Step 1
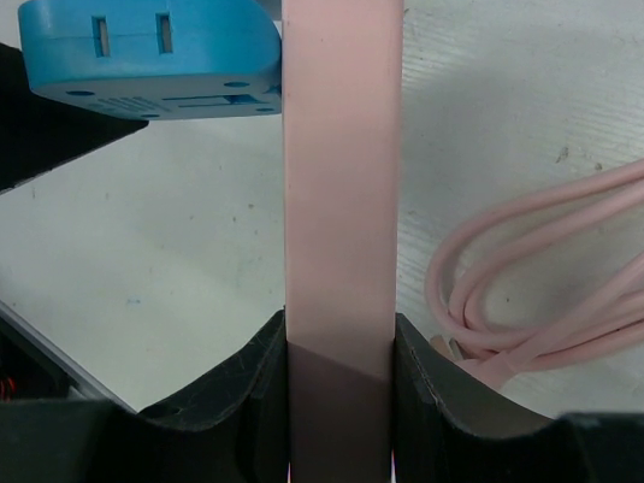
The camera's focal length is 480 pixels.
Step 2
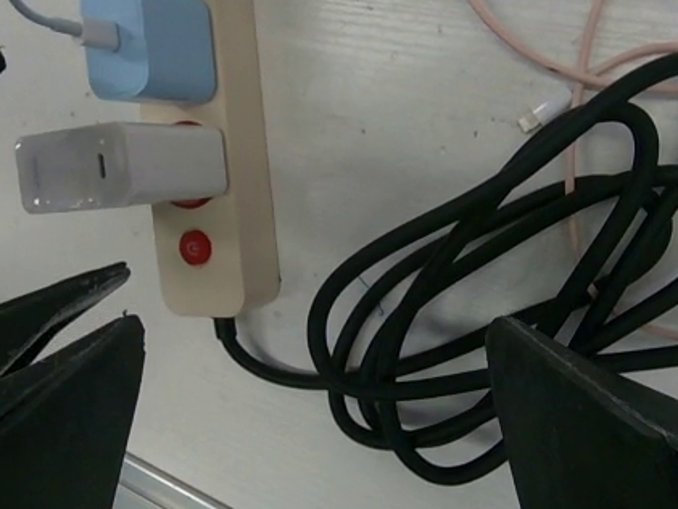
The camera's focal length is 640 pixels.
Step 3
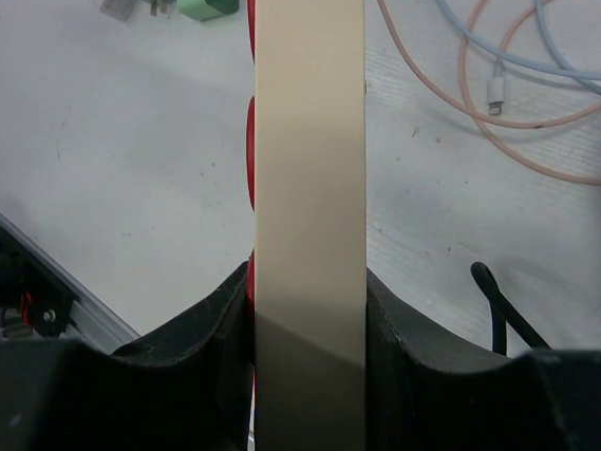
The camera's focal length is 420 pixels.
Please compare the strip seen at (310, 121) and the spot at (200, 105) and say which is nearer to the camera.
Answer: the strip seen at (310, 121)
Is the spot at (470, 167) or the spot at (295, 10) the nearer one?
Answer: the spot at (295, 10)
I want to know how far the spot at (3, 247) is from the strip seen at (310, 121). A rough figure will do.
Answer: approx. 56 cm
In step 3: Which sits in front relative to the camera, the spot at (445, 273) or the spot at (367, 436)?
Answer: the spot at (367, 436)
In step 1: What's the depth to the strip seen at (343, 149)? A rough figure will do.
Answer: approx. 11 cm
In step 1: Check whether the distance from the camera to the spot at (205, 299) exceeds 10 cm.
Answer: yes
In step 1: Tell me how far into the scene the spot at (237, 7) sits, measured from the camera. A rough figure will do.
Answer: approx. 10 cm
